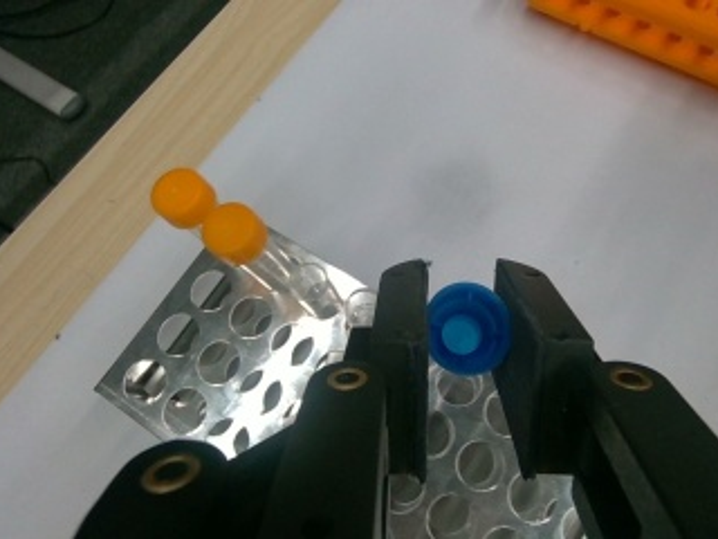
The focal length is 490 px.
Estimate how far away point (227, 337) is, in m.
0.215
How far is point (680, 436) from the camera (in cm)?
5.9
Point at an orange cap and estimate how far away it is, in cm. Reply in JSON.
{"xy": [182, 194], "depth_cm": 17.7}
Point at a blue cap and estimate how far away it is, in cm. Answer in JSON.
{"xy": [470, 322], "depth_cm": 9.2}
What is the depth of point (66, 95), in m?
1.134
